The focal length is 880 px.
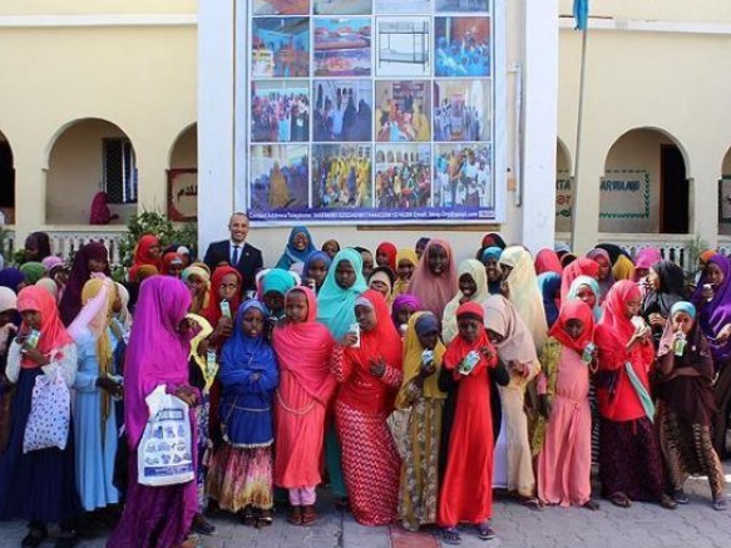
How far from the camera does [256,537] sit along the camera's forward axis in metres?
5.10

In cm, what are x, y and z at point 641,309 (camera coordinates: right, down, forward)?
(200, 25, 638)

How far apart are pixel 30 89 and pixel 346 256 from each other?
1018 centimetres

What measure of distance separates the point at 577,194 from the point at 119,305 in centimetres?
989

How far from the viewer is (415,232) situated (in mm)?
8549

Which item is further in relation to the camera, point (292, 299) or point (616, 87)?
point (616, 87)

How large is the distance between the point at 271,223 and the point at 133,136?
6.60 m

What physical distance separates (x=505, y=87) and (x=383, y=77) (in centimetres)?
119

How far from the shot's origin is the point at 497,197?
8.45m

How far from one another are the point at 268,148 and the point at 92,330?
385 centimetres

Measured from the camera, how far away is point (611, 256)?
25.7 feet

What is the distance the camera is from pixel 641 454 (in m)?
5.81

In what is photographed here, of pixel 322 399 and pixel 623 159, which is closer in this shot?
pixel 322 399

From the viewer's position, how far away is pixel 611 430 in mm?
5864

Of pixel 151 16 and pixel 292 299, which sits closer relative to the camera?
pixel 292 299

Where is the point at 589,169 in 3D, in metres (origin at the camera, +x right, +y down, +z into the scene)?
(3.56, -1.65, 13.99)

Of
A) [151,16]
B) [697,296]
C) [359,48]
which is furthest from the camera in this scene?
[151,16]

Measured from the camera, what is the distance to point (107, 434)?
4982 millimetres

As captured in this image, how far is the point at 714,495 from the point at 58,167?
12845 mm

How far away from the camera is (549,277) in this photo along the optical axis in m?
6.67

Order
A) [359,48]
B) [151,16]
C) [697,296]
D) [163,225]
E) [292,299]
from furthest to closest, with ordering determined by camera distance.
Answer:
[151,16] → [163,225] → [359,48] → [697,296] → [292,299]

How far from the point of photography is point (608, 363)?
18.9ft

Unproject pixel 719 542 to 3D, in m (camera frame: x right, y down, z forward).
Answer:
(2.08, 1.58, 5.17)
